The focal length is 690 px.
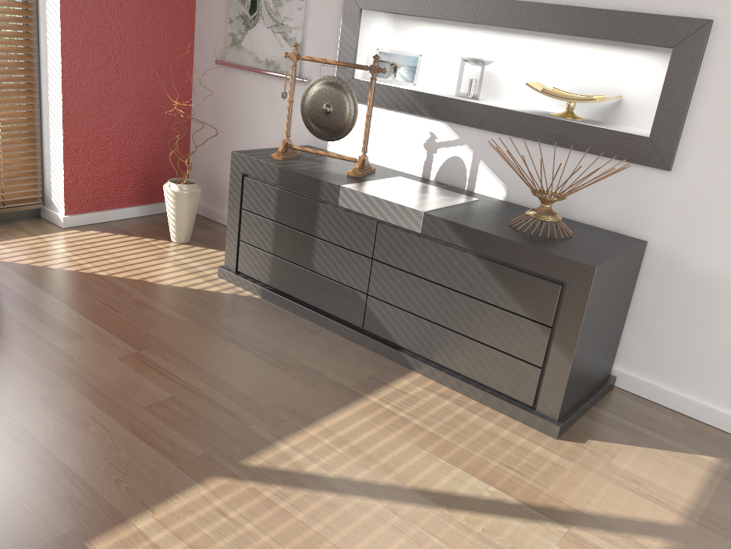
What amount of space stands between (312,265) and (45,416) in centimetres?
120

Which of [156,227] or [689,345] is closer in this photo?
[689,345]

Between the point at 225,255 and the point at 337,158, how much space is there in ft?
2.37

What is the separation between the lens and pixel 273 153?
3150 millimetres

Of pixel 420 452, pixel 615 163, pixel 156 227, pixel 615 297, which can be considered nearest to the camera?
pixel 420 452

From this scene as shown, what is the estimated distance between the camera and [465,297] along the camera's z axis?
8.06 feet

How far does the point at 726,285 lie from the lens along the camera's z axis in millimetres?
2436

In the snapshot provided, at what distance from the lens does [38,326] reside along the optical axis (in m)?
2.59

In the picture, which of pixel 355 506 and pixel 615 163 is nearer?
pixel 355 506

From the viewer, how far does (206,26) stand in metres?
3.84

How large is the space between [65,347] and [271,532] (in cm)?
118

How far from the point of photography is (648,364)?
8.74 ft

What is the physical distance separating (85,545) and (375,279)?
4.68ft

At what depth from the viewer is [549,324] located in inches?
89.6

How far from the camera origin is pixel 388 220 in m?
2.60

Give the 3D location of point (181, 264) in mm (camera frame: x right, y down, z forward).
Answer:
(-900, -50, 3376)

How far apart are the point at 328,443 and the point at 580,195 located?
1382 mm

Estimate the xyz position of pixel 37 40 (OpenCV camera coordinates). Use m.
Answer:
(-1.65, -1.17, 3.46)

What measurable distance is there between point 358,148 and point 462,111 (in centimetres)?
61

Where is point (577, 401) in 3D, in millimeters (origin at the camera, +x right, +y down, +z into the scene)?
(749, 449, 2453)

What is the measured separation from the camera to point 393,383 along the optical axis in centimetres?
254

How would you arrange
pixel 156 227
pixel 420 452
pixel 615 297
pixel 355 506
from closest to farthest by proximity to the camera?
pixel 355 506 → pixel 420 452 → pixel 615 297 → pixel 156 227

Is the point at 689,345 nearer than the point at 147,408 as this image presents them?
No
